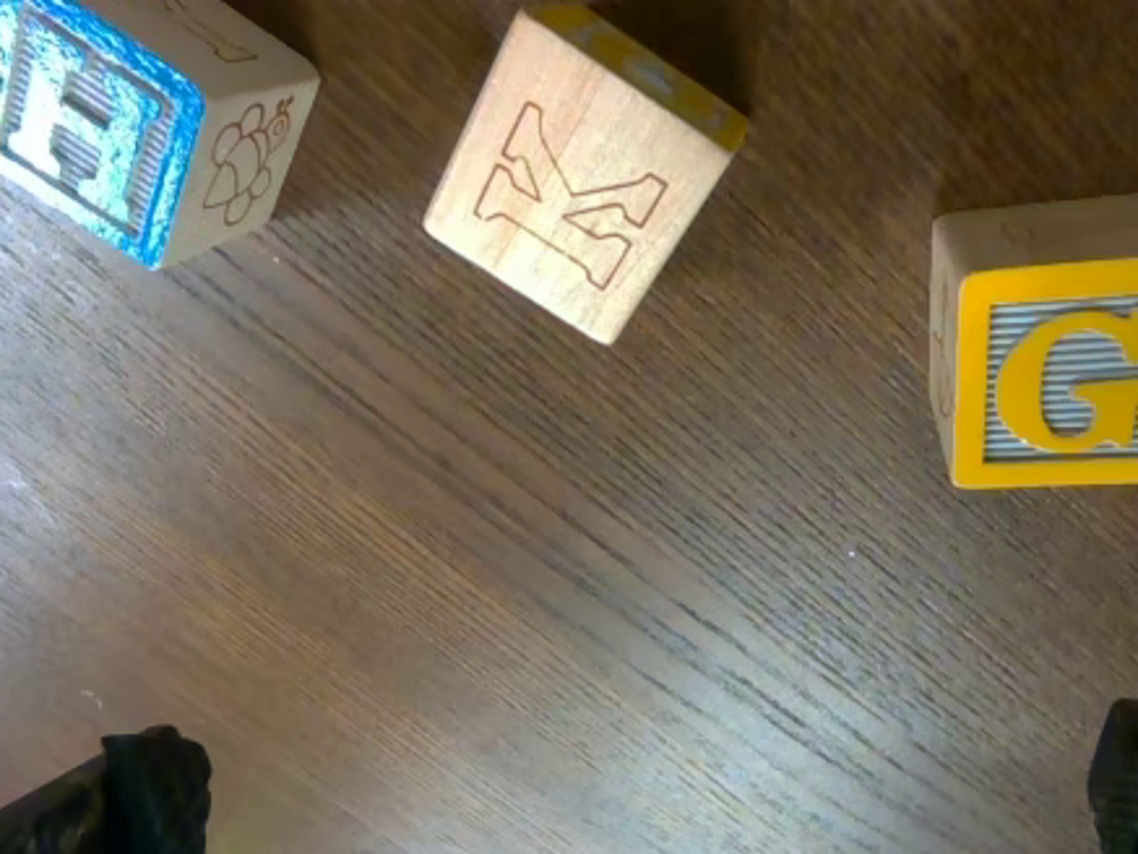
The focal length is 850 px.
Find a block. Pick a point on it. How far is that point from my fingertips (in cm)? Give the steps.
Where the fingertips would meet: at (616, 770), depth ≈ 9.5 cm
Block: at (597, 147), depth ≈ 10.4 cm
Forward = object depth − fingertip depth = 10.4 − 9.5 = 0.9 cm
Right of the fingertips ≈ -0.2 cm
Down from the fingertips ≈ -7.4 cm
Total distance = √(forward² + right² + down²) = √(0.9² + (-0.2)² + (-7.4)²) = 7.5 cm
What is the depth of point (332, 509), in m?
0.18
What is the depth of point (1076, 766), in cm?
17.2
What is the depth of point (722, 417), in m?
0.15
